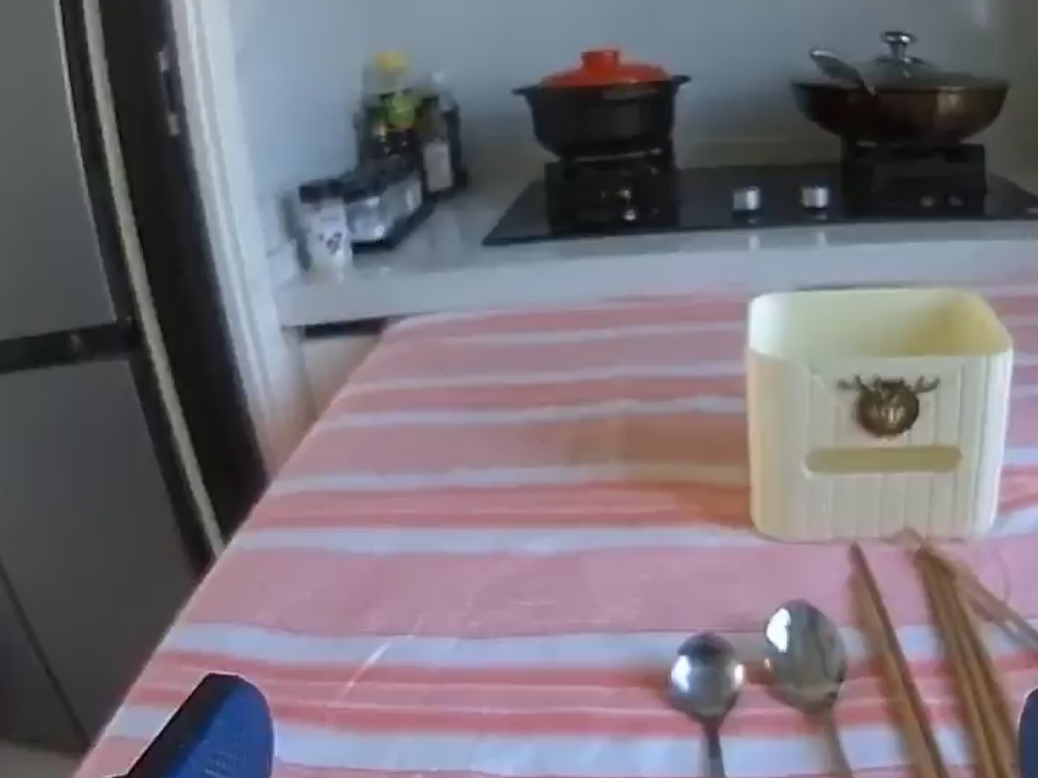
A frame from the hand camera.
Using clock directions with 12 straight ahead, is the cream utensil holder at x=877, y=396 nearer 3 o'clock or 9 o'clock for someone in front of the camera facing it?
9 o'clock
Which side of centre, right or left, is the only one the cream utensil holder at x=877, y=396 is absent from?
left
